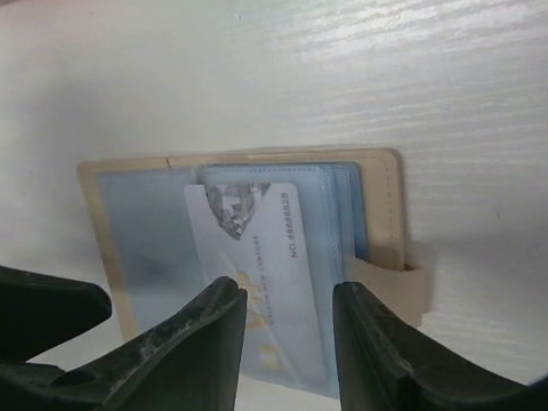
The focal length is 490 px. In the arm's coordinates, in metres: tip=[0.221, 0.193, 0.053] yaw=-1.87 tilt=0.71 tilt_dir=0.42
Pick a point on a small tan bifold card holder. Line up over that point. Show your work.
Small tan bifold card holder: pixel (394, 281)
Going straight down, the gripper lands at: (342, 245)
Offset right in the image ≈ 0.021 m
Offset up in the image ≈ -0.009 m
Image right, in the arm's axes = (cos(yaw), sin(yaw)) = (cos(-1.87), sin(-1.87)) = (-0.295, -0.956)
Image up, in the arm's axes = (-sin(yaw), cos(yaw)) = (0.956, -0.295)
Move = offset right * image right + offset up * image up = 0.021 * (-0.295, -0.956) + (-0.009) * (0.956, -0.295) = (-0.015, -0.017) m
Goal = tip + move = (0.221, 0.193) + (-0.015, -0.017) = (0.206, 0.176) m
Distance to move = sqrt((-0.015)^2 + (-0.017)^2) = 0.023 m
Lined up to begin with (within 0.02 m)? 0.023 >= 0.02, so no
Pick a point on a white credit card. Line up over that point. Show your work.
White credit card: pixel (247, 218)
Going straight down, the gripper lands at: (342, 245)
Offset right in the image ≈ -0.044 m
Offset up in the image ≈ 0.002 m
Image right, in the arm's axes = (cos(yaw), sin(yaw)) = (cos(-1.87), sin(-1.87)) = (-0.295, -0.956)
Image up, in the arm's axes = (-sin(yaw), cos(yaw)) = (0.956, -0.295)
Move = offset right * image right + offset up * image up = -0.044 * (-0.295, -0.956) + 0.002 * (0.956, -0.295) = (0.015, 0.041) m
Goal = tip + move = (0.221, 0.193) + (0.015, 0.041) = (0.236, 0.234) m
Distance to move = sqrt(0.015^2 + 0.041^2) = 0.044 m
Lined up to begin with (within 0.02 m)? 0.044 >= 0.02, so no
